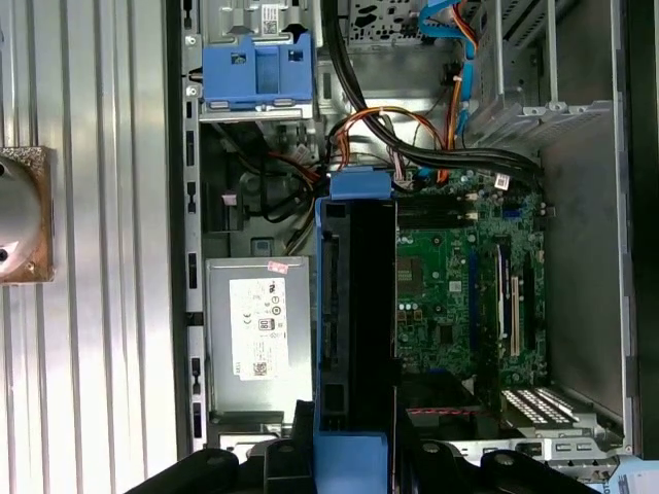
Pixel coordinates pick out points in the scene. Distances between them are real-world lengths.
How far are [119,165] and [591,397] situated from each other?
55.2 centimetres

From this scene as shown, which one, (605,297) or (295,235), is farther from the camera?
(295,235)

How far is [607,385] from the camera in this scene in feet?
1.15

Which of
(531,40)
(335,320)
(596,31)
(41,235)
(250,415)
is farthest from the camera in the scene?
(41,235)

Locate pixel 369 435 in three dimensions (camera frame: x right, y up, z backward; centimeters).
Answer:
(1.2, -5.6, -12.4)

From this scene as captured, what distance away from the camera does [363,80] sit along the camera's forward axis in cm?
47.1

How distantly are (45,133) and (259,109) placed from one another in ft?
1.07

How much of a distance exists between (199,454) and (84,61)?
0.53 meters

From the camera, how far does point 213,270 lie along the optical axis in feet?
1.02

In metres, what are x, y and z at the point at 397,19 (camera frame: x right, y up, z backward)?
(0.070, 0.240, -0.416)

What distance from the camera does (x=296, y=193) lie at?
0.45m

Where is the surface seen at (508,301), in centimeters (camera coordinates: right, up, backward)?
(16.8, -4.7, -38.1)

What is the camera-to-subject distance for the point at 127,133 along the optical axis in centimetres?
47.2

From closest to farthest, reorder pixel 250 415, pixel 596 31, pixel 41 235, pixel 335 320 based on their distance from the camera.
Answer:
pixel 335 320, pixel 250 415, pixel 596 31, pixel 41 235

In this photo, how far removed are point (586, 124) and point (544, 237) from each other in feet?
0.44

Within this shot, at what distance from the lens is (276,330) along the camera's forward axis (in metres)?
0.31

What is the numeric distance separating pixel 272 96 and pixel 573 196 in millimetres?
303

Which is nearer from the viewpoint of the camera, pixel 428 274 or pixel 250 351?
pixel 250 351

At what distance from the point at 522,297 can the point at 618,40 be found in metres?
0.25

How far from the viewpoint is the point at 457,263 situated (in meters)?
0.45

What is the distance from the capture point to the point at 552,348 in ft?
1.44

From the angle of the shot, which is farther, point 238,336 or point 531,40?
point 531,40

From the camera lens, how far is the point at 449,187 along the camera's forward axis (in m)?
0.45
